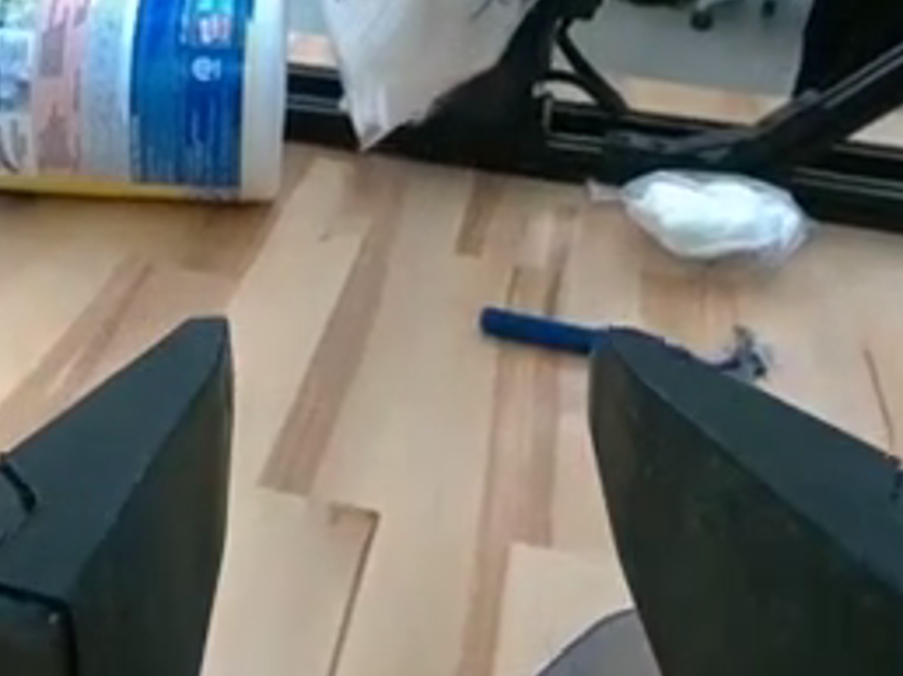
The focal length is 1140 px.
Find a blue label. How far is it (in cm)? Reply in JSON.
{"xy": [187, 54], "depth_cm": 51.5}
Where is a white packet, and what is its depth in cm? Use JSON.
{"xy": [715, 215], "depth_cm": 52.4}
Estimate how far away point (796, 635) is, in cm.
7.0
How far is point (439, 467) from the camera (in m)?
0.403
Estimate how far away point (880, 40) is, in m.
0.866
